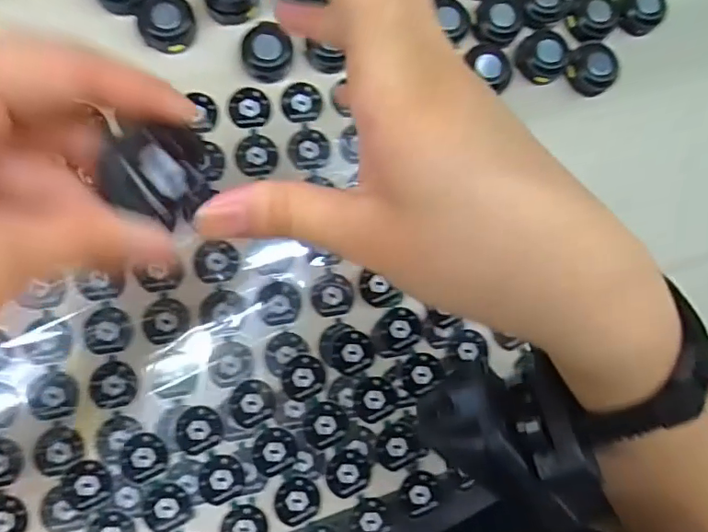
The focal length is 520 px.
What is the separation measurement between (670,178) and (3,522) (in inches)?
16.50

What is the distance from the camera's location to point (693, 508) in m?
0.208

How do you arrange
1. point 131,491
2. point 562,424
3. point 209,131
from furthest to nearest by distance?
point 209,131
point 131,491
point 562,424

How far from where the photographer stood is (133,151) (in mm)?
139

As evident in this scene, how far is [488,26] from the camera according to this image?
30.2 cm

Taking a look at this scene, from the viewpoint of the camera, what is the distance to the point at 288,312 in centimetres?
27.5

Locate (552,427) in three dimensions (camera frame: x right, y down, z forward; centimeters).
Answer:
(6.2, 5.0, 16.0)

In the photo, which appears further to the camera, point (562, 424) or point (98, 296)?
point (98, 296)

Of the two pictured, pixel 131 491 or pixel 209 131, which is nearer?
pixel 131 491

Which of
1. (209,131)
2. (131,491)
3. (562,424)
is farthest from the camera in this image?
(209,131)

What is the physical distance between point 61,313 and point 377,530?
0.197 m

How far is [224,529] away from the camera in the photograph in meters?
0.259

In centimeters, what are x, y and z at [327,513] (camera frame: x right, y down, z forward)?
(-1.4, 12.7, 26.6)

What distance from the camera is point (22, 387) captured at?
0.838 ft

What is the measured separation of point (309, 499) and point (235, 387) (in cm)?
6.9

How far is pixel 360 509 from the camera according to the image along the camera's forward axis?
268 millimetres

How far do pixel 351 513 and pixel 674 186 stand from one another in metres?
0.275

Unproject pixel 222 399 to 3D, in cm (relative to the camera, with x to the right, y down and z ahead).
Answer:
(-6.8, 6.8, 26.5)

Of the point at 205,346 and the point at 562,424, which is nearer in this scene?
the point at 562,424

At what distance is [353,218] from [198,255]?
0.163 metres

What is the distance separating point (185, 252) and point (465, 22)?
205mm

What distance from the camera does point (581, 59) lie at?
307 mm

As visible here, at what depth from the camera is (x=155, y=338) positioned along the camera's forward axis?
0.266 m
